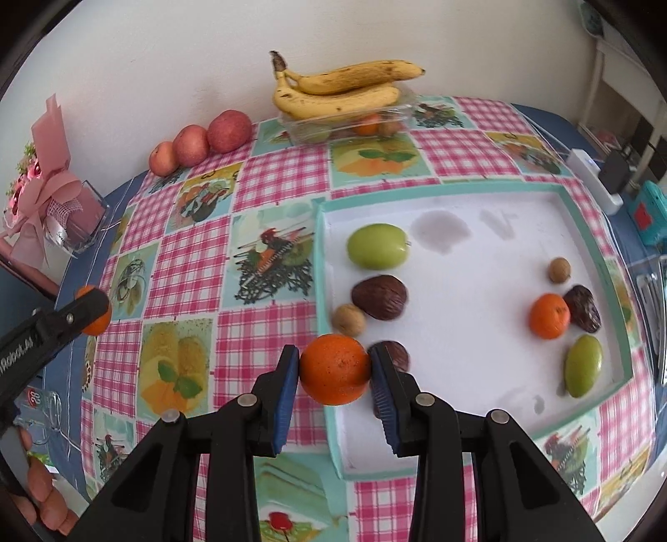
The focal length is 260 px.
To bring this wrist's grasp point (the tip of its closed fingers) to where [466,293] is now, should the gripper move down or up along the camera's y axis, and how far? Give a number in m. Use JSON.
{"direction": "up", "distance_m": 0.031}

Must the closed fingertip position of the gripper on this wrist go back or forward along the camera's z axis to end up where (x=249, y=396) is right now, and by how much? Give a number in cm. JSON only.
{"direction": "back", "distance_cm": 5.1}

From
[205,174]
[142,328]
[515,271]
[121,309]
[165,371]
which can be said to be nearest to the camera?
[515,271]

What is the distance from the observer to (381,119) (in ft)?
0.868

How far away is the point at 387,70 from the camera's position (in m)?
0.246

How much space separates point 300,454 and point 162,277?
26.4 cm

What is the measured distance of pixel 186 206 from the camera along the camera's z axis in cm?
31.8

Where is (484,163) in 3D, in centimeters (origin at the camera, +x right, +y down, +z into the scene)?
(18.8, -15.2, 24.9)

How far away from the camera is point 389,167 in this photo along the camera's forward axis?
0.271m

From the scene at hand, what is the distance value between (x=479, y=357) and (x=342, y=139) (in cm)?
31.6

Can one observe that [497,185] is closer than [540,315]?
No

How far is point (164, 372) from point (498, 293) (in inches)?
13.32

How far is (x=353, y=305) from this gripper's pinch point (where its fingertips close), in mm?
71

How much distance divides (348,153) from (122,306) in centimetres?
37.8

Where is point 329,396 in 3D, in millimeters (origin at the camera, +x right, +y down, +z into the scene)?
(-1, 51, 111)

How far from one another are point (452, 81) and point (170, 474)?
57.7 centimetres

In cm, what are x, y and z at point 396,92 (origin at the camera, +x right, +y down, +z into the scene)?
(8.7, -26.4, 26.6)

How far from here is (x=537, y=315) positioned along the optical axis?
15.5 centimetres

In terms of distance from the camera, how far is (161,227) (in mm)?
313

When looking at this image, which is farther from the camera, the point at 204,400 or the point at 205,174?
the point at 205,174

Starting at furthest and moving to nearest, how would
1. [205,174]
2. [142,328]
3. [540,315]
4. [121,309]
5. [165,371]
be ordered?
[205,174]
[121,309]
[142,328]
[165,371]
[540,315]

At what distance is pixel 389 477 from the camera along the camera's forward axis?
13.0cm

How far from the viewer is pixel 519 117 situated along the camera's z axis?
0.298 metres

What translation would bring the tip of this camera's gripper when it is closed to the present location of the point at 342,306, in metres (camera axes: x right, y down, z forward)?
(0.006, -0.021, 0.064)

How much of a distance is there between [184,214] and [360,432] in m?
0.346

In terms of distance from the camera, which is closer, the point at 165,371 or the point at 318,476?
the point at 318,476

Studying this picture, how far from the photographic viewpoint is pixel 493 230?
21.5 centimetres
